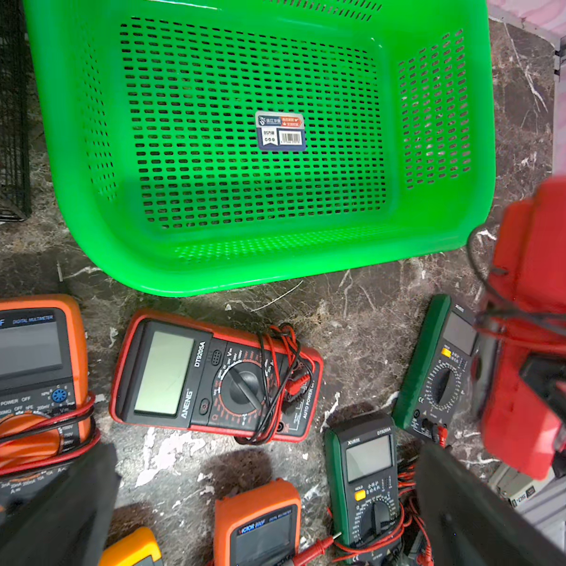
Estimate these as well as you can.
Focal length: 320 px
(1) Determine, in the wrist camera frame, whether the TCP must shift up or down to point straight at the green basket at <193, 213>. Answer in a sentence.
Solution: To face the green basket head-on, the arm should shift in its camera frame up.
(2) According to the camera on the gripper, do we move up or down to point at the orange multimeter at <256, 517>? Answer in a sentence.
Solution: In this camera frame, the fingers aim at the orange multimeter at <256, 517> once they move down.
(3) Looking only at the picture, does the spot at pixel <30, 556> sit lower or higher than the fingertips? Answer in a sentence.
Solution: The spot at pixel <30, 556> is lower in the picture.
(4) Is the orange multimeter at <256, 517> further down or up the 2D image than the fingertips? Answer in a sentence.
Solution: The orange multimeter at <256, 517> is further down in the 2D image.
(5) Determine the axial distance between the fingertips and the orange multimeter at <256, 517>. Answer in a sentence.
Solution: Ignoring sideways offset, the orange multimeter at <256, 517> is ahead of the fingertips along the approach axis by 0.098 m.
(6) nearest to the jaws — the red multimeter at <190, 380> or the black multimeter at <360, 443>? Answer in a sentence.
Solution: Checking the red multimeter at <190, 380> against the black multimeter at <360, 443>, the one nearer my gripper is the red multimeter.
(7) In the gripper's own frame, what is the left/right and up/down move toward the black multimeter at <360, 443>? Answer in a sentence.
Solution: The in-plane displacement from the gripper axis to the black multimeter at <360, 443> amounts to 0.103 m to the right and 0.218 m down.
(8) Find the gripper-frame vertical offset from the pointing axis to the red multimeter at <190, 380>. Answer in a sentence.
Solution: In the tool frame, the vertical correction needed to align with the red multimeter at <190, 380> is 0.101 m down.
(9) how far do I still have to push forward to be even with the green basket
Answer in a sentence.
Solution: To be level with the green basket, the gripper must still advance 0.218 m.
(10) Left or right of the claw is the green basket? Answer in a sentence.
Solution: The green basket lies to the gripper's left.
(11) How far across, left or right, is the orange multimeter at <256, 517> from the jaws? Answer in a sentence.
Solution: The off-center distance of the orange multimeter at <256, 517> from the gripper centerline is 0.009 m to the left.
